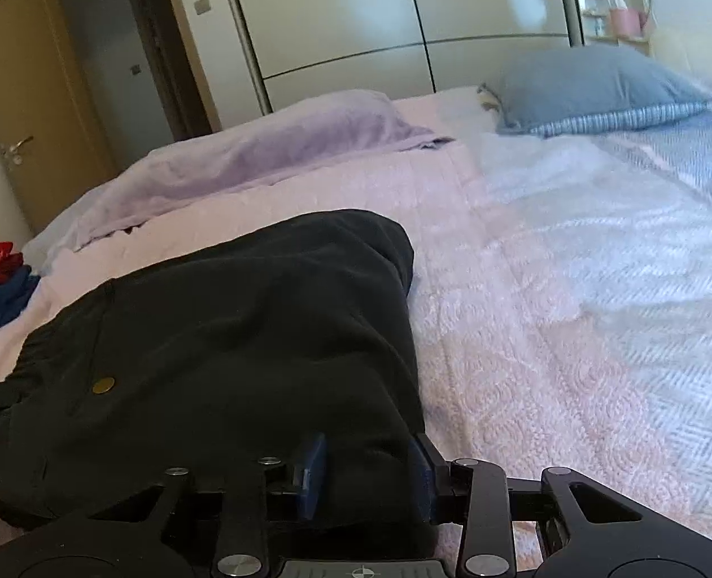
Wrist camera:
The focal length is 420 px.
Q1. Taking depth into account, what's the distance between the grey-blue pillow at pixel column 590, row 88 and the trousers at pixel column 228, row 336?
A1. That's roughly 732 millimetres.

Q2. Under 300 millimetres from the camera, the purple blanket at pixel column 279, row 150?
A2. no

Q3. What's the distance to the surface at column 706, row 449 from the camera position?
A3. Depth: 140 millimetres.

